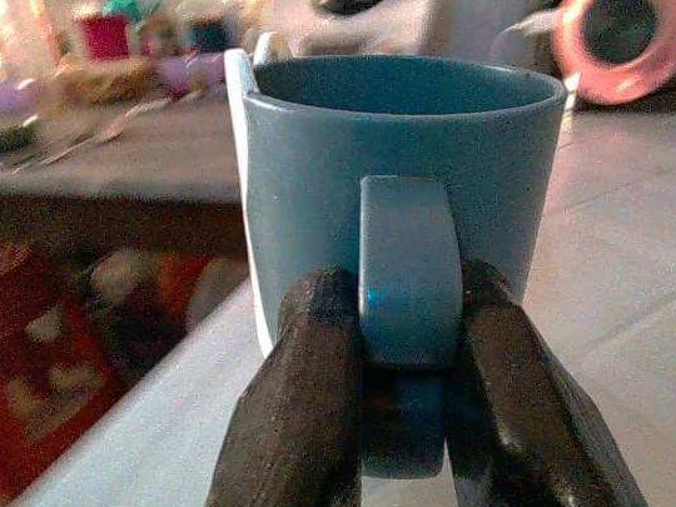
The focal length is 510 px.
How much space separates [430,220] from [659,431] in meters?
0.112

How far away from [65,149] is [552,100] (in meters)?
0.658

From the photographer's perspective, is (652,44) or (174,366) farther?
(652,44)

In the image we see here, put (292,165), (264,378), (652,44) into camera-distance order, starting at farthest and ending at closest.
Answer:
(652,44) → (292,165) → (264,378)

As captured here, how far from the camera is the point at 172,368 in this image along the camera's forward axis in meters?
0.198

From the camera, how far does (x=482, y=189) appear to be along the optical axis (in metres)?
0.100

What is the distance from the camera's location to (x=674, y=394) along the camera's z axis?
0.504 feet

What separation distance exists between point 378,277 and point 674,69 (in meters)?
0.607

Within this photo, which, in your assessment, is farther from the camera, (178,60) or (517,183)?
(178,60)

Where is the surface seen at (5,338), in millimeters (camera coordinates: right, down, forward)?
(-565, 145, 887)

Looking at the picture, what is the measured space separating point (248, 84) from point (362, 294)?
57 millimetres

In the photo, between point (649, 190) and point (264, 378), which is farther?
point (649, 190)

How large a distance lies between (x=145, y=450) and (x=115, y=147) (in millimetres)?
558

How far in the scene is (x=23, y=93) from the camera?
89.5 centimetres

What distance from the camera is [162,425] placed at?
0.554 feet

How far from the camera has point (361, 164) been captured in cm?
9.2

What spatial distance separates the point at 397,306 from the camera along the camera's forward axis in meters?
0.070

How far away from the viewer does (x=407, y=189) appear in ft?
0.293

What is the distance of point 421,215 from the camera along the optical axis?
83mm

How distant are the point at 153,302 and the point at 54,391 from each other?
238mm

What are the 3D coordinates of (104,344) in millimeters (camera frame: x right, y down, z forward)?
(-489, 192, 1085)

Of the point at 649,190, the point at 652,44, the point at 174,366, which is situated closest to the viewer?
the point at 174,366

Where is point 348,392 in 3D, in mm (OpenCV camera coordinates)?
(1, 17, 62)
